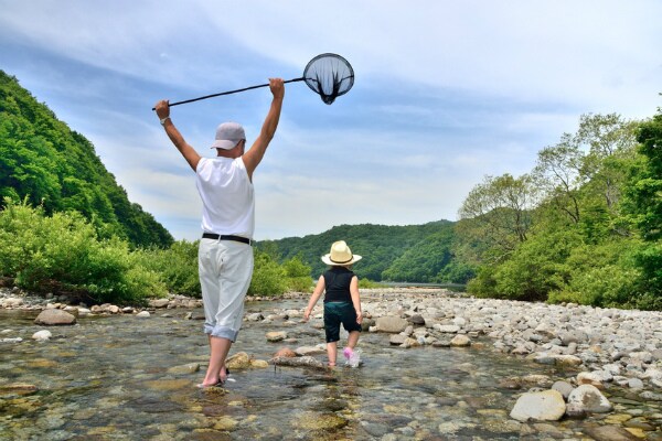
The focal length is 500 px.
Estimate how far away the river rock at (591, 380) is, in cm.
633.6
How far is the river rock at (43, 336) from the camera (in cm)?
882.8
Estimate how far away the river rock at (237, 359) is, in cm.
698.4
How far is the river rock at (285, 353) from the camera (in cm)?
781.2
